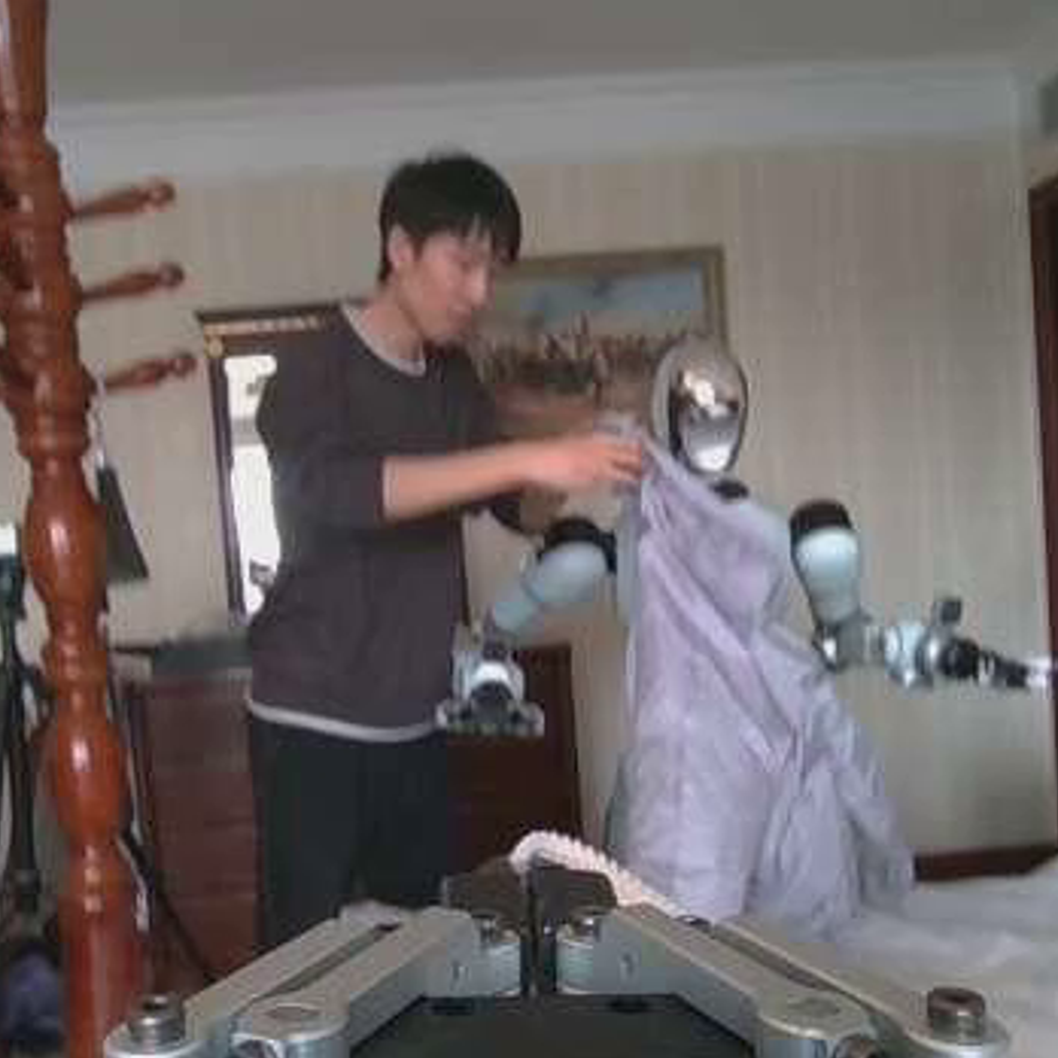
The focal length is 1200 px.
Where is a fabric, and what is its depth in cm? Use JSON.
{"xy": [357, 624], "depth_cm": 172.5}
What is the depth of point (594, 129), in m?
3.567
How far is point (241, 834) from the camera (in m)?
3.145
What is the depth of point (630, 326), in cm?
359.2
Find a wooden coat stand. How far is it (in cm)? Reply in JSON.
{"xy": [31, 366], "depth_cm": 120.1}
